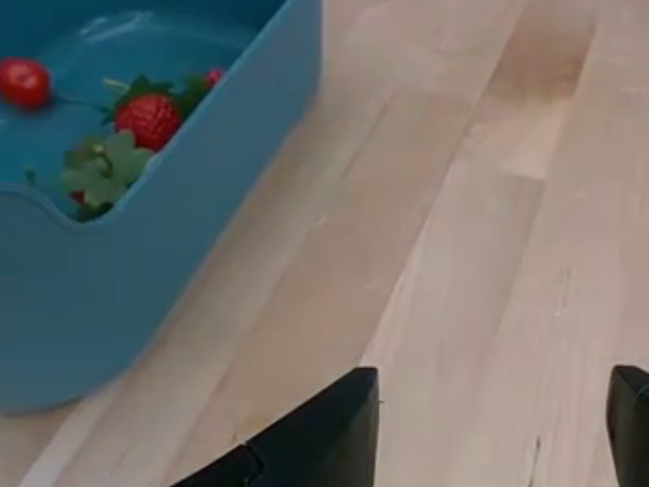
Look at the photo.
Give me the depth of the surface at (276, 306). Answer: 26.9 centimetres.
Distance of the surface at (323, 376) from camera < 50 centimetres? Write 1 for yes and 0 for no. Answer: 1
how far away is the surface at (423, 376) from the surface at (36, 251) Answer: 13.5 centimetres.
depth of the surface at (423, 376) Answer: 23.9 centimetres.
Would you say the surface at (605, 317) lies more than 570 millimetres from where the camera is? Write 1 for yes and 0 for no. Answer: 0
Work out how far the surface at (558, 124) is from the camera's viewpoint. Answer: 32.3 centimetres.
